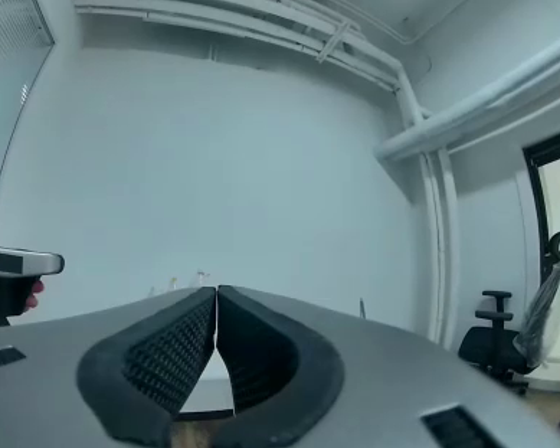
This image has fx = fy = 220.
**Question:** From the camera, how far is the point at (x=248, y=10)?
A. 11.2 inches B. 22.5 inches C. 5.6 inches D. 45.3 inches
**Answer:** D

**Question:** Report the point-to-point distance between the point at (x=182, y=199) and the point at (x=16, y=164).
A. 9.8 inches B. 41.2 inches C. 20.1 inches D. 4.8 inches
**Answer:** B

**Question:** Depth to the point at (x=236, y=275), please.
A. 54.4 inches B. 100.9 inches
**Answer:** A

**Question:** Say the depth of the point at (x=192, y=25).
A. 27.6 inches B. 43.2 inches C. 17.6 inches
**Answer:** B

